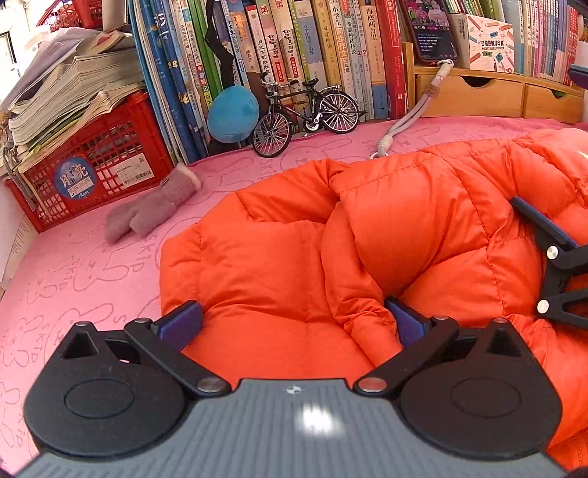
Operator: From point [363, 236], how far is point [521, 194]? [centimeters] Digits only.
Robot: 11.0
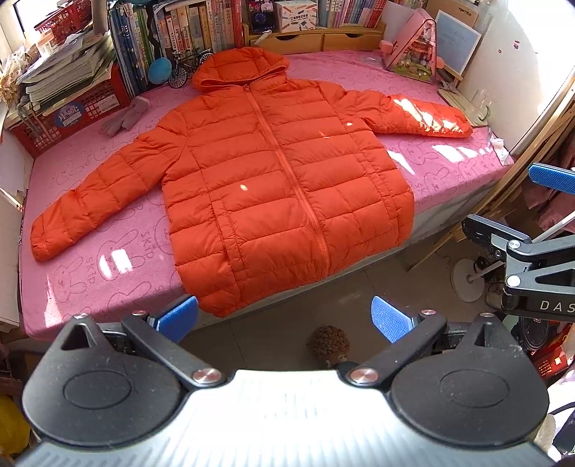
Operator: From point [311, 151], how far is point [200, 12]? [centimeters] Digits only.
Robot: 52.5
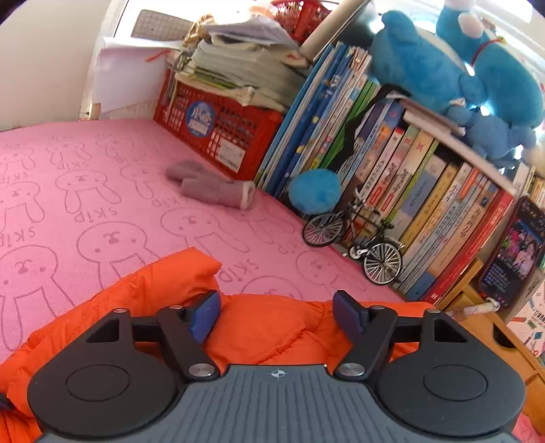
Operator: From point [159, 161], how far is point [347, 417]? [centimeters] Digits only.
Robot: 43.3
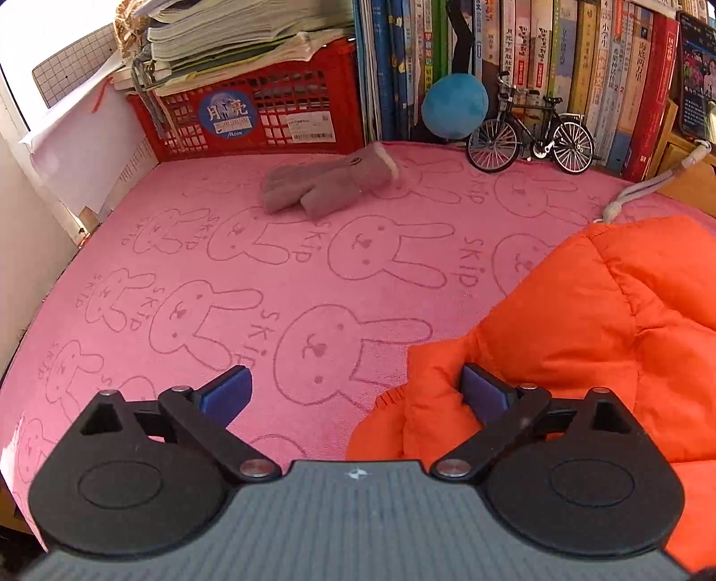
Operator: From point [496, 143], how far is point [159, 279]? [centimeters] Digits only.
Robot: 37.7
